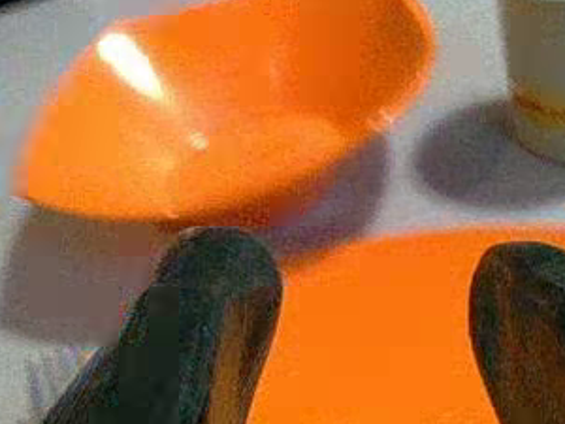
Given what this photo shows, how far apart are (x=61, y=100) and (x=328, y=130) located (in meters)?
0.126

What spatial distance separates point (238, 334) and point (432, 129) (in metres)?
0.285

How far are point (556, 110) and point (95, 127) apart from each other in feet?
0.675

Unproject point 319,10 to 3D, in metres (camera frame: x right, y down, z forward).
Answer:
(0.019, -0.101, 0.384)

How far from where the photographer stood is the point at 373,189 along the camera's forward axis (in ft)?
1.083

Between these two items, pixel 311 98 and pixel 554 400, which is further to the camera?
pixel 311 98

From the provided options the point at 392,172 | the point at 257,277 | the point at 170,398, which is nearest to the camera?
the point at 170,398

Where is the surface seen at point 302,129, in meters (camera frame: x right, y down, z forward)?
(0.010, -0.040, 0.375)

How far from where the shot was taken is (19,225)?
38.9cm

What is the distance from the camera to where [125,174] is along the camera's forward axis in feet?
1.169

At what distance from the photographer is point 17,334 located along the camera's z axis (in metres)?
0.322

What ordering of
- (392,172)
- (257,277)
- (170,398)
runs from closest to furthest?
(170,398) < (257,277) < (392,172)

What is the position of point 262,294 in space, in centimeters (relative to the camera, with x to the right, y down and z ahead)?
(-0.2, 1.0, 9.2)

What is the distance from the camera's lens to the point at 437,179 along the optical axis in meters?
0.323

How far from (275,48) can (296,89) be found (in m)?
0.026

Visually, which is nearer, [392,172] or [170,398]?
[170,398]

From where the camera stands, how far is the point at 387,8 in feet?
1.156

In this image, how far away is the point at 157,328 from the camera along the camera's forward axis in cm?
7.2

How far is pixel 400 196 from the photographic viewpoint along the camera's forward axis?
0.321 metres

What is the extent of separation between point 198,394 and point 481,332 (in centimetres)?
5.0

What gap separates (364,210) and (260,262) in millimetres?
232

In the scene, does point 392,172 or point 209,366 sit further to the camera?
point 392,172

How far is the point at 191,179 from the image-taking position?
0.371 meters
